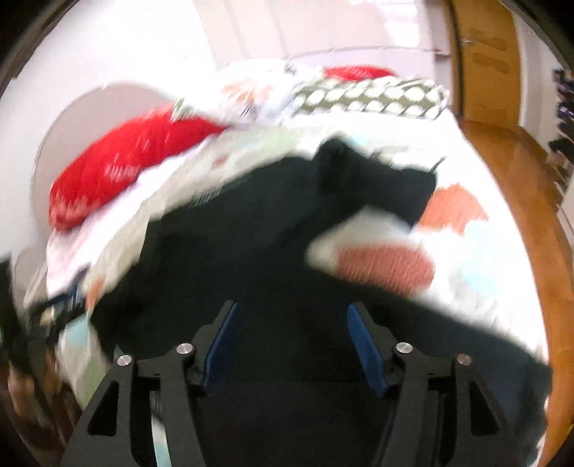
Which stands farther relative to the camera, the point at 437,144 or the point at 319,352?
the point at 437,144

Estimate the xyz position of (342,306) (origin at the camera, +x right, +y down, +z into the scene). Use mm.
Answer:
(41, 49, 177)

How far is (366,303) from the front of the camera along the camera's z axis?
17.5 cm

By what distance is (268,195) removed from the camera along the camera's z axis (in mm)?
306

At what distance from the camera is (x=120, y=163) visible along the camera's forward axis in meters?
0.573

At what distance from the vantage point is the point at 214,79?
0.604m

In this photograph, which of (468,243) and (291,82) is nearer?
(468,243)

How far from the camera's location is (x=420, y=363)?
6.3cm

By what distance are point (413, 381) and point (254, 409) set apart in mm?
130

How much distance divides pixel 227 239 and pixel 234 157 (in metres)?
0.274

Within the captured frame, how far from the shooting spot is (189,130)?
62.6 centimetres

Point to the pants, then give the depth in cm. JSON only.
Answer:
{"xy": [251, 258], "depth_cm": 22.5}

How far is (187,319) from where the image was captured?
19.4cm

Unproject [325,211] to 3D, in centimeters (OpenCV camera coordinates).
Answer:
(3.8, -4.1, 24.6)

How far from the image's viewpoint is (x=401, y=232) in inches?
8.14

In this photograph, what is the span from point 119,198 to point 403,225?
90.7 cm

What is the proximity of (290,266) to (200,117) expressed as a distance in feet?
2.244

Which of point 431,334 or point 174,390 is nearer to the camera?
point 174,390
